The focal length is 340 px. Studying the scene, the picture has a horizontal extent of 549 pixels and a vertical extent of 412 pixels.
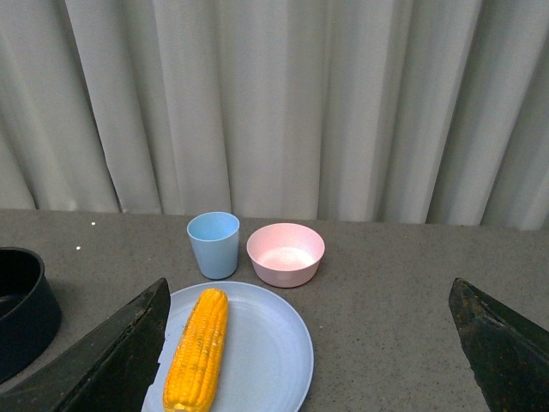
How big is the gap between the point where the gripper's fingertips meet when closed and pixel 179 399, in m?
0.28

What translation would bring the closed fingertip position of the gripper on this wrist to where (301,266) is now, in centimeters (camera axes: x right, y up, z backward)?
(3.5, -6.8, -44.9)

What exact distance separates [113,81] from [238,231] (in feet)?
1.03

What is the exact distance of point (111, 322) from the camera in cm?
7.8

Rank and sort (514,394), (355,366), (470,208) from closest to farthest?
1. (514,394)
2. (355,366)
3. (470,208)

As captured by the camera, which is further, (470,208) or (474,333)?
(470,208)

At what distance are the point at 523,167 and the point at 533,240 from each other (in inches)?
5.23

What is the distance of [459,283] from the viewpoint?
0.10 m

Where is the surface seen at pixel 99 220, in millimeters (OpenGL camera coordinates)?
(-352, -20, -680)

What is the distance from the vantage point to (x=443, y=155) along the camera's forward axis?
640mm

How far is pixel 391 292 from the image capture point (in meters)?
0.50

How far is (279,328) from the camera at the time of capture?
43.2 centimetres

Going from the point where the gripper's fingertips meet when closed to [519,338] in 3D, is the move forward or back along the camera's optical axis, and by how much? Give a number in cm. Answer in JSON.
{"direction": "back", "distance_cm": 2.6}

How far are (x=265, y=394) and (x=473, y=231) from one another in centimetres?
49.9

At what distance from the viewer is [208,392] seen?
33.3 cm

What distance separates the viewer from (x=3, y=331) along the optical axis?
361 mm

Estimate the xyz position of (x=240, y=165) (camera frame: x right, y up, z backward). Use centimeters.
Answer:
(-6.4, 8.4, -63.8)

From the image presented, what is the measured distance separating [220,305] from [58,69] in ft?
1.52

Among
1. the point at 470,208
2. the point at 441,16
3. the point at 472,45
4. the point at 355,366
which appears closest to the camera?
the point at 355,366

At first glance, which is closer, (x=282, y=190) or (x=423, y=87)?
(x=423, y=87)

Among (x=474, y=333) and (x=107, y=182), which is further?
(x=107, y=182)

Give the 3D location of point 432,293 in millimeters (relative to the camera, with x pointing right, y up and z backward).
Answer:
(231, -123, -498)

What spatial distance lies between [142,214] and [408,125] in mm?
542

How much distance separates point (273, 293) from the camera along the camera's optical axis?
1.500 ft

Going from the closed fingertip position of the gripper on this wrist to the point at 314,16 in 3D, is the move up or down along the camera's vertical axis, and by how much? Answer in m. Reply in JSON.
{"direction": "up", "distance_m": 0.311}

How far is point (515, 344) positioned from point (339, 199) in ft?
1.99

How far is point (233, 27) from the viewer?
516 mm
